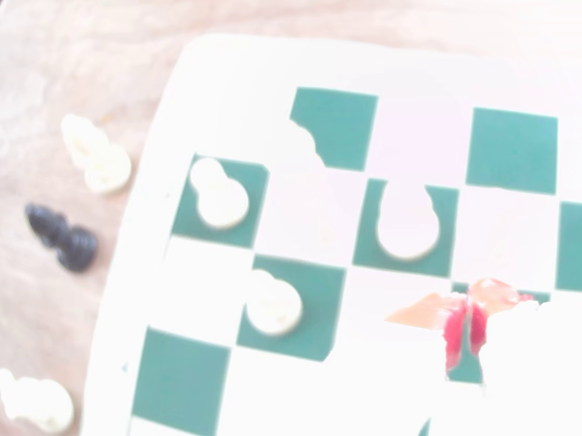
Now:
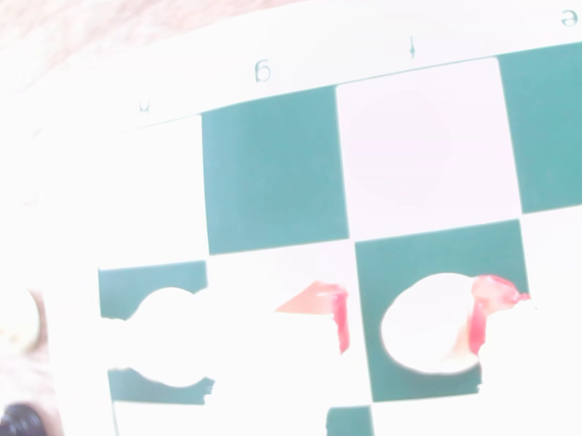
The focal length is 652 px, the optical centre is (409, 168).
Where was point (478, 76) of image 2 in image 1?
[459, 113]
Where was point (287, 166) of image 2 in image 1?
[340, 128]
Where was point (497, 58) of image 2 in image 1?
[473, 108]
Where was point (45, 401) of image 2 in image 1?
[107, 229]
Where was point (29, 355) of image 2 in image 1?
[108, 198]
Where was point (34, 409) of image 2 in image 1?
[95, 234]
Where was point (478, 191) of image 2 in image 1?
[441, 169]
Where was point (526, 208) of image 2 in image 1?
[465, 184]
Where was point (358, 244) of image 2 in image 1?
[367, 178]
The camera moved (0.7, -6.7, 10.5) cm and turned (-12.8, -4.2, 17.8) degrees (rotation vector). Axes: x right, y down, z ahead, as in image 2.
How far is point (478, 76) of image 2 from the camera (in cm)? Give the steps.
Match in image 1: (459, 113)
Lens distortion: small
Without the rotation = (459, 113) rotated by (12.8, 4.2, -17.8) degrees = (467, -59)
Parallax in y = -59 - 76 = -135 px
Pixels from centre = -59 - 168 = -227 px
Depth = (focal length * move down - pixels from centre * move ahead) / parallax = (652 * (-6.7) - (-227) * 10.5) / (-135) = (-4368.4 - (-2383.5)) / (-135) = -1984.9 / (-135) = 14.7 cm
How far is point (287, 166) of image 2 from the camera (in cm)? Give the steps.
Match in image 1: (340, 128)
Lens distortion: small
Without the rotation = (340, 128) rotated by (12.8, 4.2, -17.8) degrees = (354, -3)
Parallax in y = -3 - 166 = -169 px
Pixels from centre = -3 - 168 = -171 px
Depth = (focal length * move down - pixels from centre * move ahead) / parallax = (652 * (-6.7) - (-171) * 10.5) / (-169) = (-4368.4 - (-1795.5)) / (-169) = -2572.9 / (-169) = 15.2 cm
